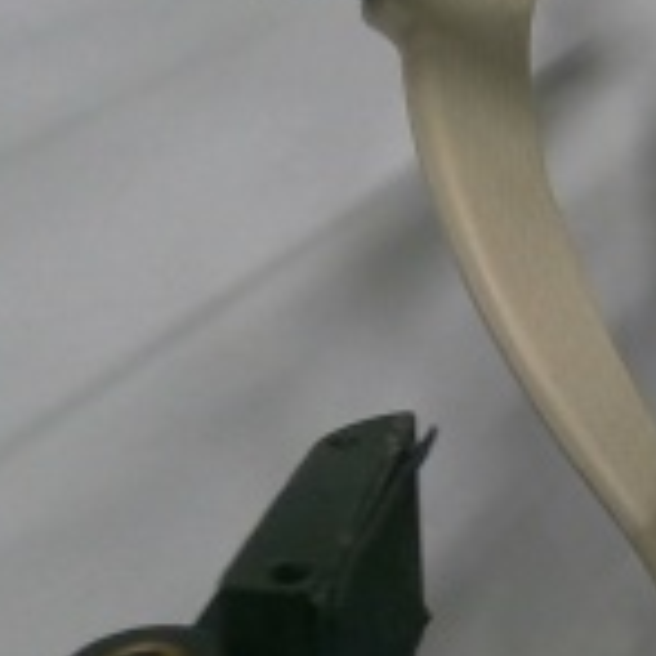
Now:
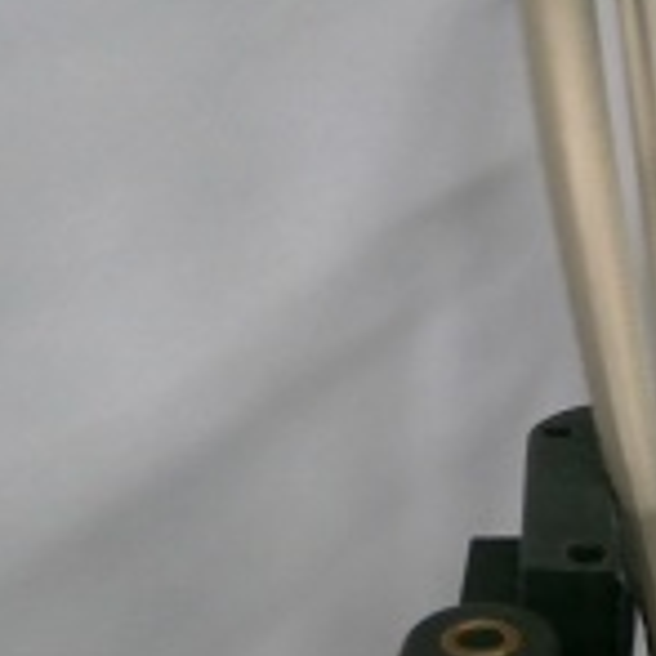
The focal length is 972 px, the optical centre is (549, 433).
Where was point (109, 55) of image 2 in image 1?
[325, 32]
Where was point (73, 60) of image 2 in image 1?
[295, 41]
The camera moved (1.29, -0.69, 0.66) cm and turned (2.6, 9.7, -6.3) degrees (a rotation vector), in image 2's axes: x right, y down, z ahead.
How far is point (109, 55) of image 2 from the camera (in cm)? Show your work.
Same point in image 1: (325, 32)
Lens distortion: small
With the camera's turn undone = (325, 32) rotated by (-2.6, -9.7, 6.3) degrees = (195, 32)
Parallax in x = 195 - 109 = 86 px
Pixels from centre = 195 - 549 = -354 px
Depth = (focal length * move right - pixels from centre * move ahead) / parallax = (972 * 1.29 - (-354) * 0.66) / 86 = (1253.88 - (-233.64)) / 86 = 1487.52 / 86 = 17.3 cm
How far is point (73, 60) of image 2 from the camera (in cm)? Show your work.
Same point in image 1: (295, 41)
Lens distortion: small
With the camera's turn undone = (295, 41) rotated by (-2.6, -9.7, 6.3) degrees = (161, 35)
Parallax in x = 161 - 73 = 88 px
Pixels from centre = 161 - 549 = -388 px
Depth = (focal length * move right - pixels from centre * move ahead) / parallax = (972 * 1.29 - (-388) * 0.66) / 88 = (1253.88 - (-256.08)) / 88 = 1509.96 / 88 = 17.2 cm
